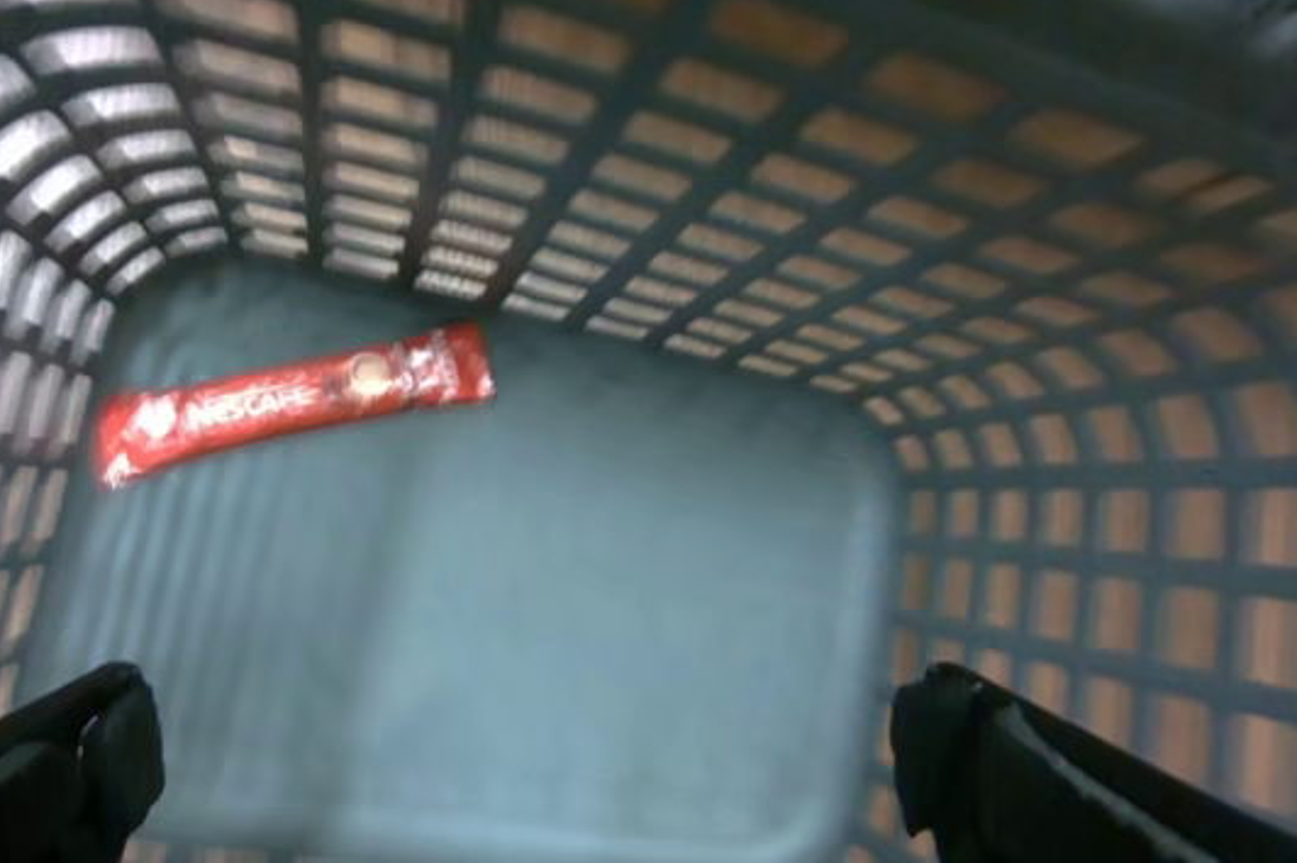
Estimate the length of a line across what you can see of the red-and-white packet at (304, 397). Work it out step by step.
True size: about 15.8 cm
Endpoints: (95, 446), (484, 355)
Size in the image = sqrt((484 - 95)^2 + (446 - 355)^2) = 400 px
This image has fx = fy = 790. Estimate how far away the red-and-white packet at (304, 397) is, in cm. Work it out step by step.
Depth = focal length * true size / size in the image = 790 * 15.8 / 400 = 31.2 cm
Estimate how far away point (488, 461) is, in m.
0.35
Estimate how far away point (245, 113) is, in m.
0.22
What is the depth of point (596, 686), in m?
0.35
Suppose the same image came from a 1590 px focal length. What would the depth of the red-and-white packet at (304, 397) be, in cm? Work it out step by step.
Depth = focal length * true size / size in the image = 1590 * 15.8 / 400 = 62.8 cm
